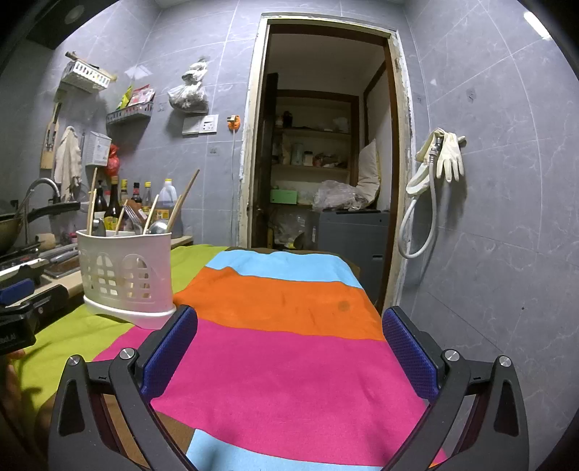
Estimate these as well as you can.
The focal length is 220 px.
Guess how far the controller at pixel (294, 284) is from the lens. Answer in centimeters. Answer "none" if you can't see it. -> none
What is the distance between the camera and the cloth at pixel (282, 370)? Answer in centimeters. Answer "none" if you can't see it. -> 20.7 centimeters
Is the spot at (158, 388) nearer to the camera than the spot at (298, 208), or the other way round? -> the spot at (158, 388)
If I'm looking through this camera, how far away is the spot at (228, 78)? Answer in centimeters. -> 79.7 centimeters
Give the pixel coordinates of any holder. Answer "none" if you can't see it. -> (127, 275)
